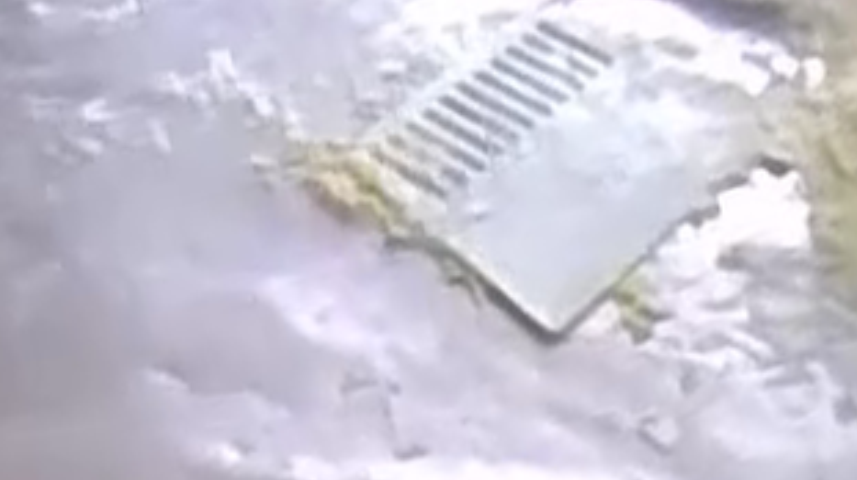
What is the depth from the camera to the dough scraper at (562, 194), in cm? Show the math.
Edge pixels: (499, 302), (741, 81)
True size across the line of sight ≈ 12.3 cm
Size in pixels = √((741 - 499)² + (302 - 81)²) = 328 px
Focal length ≈ 2140 px
Distance = focal length · true size / size in pixels = 2140 · 12.3 / 328 = 80.2 cm
